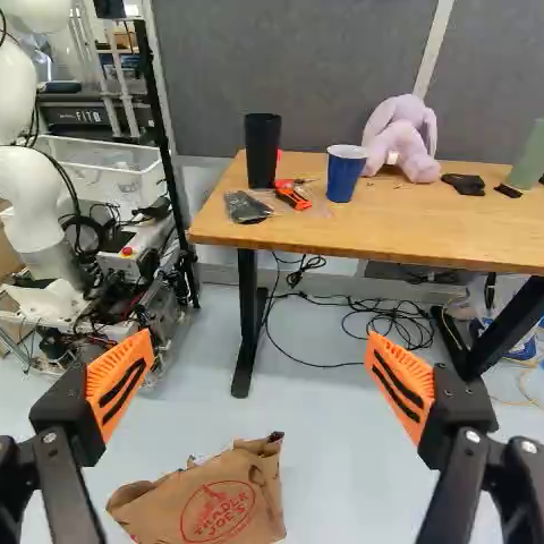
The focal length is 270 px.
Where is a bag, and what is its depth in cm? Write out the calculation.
Pixel: (219, 499)
Opposite edges: (113, 491), (279, 487)
Size in pixels = sqrt((279 - 113)^2 + (491 - 487)^2) = 166 px
True size ≈ 35.2 cm
Depth = focal length * true size / size in pixels = 270 * 35.2 / 166 = 57.3 cm
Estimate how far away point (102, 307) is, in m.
0.783
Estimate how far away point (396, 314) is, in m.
1.288
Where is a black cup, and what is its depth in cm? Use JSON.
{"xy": [261, 151], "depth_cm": 67.7}
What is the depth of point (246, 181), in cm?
75.5
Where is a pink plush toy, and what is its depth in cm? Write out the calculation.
Pixel: (401, 139)
Opposite edges: (362, 138), (436, 138)
Size in pixels = 436 - 362 = 74 px
True size ≈ 21.1 cm
Depth = focal length * true size / size in pixels = 270 * 21.1 / 74 = 77.0 cm
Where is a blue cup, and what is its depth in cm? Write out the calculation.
Pixel: (345, 175)
Opposite edges: (345, 202), (346, 145)
Size in pixels = sqrt((346 - 345)^2 + (202 - 145)^2) = 57 px
True size ≈ 13.1 cm
Depth = focal length * true size / size in pixels = 270 * 13.1 / 57 = 62.1 cm
